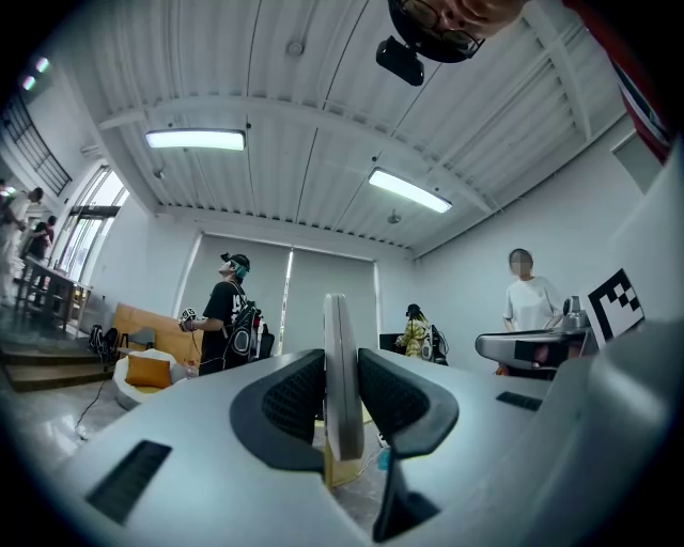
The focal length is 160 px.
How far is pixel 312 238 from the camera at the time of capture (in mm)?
3184

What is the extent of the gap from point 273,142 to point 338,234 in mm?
2152

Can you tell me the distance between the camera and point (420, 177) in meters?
2.014

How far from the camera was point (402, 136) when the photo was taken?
147.9 cm

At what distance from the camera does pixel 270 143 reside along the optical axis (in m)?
1.582

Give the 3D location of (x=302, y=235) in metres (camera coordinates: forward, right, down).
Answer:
(3.126, -0.750, -0.730)

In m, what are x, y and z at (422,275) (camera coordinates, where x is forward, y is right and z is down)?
(3.954, 2.131, 0.075)

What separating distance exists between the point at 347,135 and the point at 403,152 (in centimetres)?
66.2

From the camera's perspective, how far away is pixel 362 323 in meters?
3.367

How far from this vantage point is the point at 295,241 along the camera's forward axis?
10.613 feet

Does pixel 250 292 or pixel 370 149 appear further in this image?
pixel 250 292

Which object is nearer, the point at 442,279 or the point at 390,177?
the point at 390,177

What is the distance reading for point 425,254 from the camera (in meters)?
3.941

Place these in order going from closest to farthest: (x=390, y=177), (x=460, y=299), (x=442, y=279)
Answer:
(x=390, y=177) → (x=460, y=299) → (x=442, y=279)

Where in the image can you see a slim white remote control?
(342, 374)

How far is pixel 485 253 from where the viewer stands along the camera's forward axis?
2.490m

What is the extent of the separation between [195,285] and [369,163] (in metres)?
3.526

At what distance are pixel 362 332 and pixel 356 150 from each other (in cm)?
323.0
